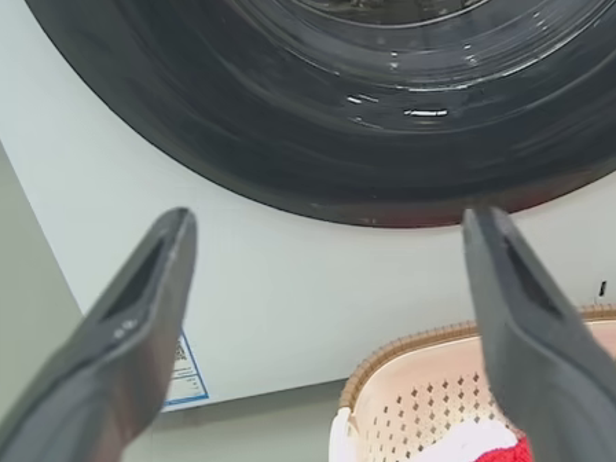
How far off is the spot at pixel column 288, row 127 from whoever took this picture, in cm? 44.8 centimeters.
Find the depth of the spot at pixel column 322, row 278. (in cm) 56.6 centimeters.
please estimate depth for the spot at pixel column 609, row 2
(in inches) 17.4 inches.
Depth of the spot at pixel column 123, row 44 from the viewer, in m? 0.405 meters.
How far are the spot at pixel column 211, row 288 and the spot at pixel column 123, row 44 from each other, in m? 0.229 meters.
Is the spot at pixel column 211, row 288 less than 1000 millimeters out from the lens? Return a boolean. True
